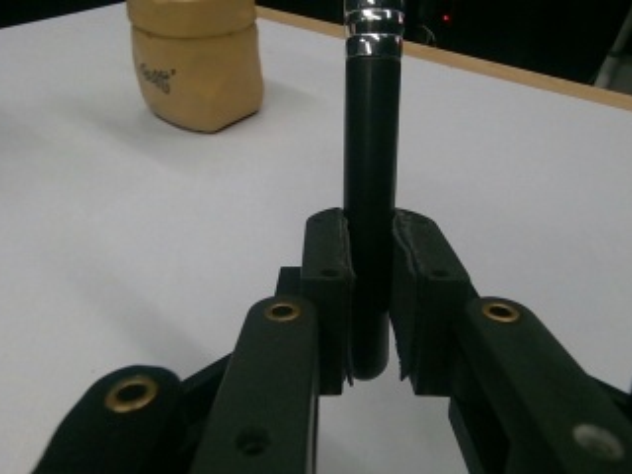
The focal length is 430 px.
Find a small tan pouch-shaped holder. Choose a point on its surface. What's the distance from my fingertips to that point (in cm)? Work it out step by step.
Where the fingertips would meet: pixel (366, 261), depth ≈ 11.2 cm
Small tan pouch-shaped holder: pixel (196, 34), depth ≈ 23.5 cm
Forward = object depth - fingertip depth = 23.5 - 11.2 = 12.3 cm
Right of the fingertips ≈ -8.4 cm
Down from the fingertips ≈ -11.8 cm
Total distance = sqrt(forward^2 + right^2 + down^2) = sqrt(12.3^2 + (-8.4)^2 + (-11.8)^2) = 19.0 cm
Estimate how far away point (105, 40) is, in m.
0.407
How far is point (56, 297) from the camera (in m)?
0.170
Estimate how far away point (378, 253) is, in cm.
8.9
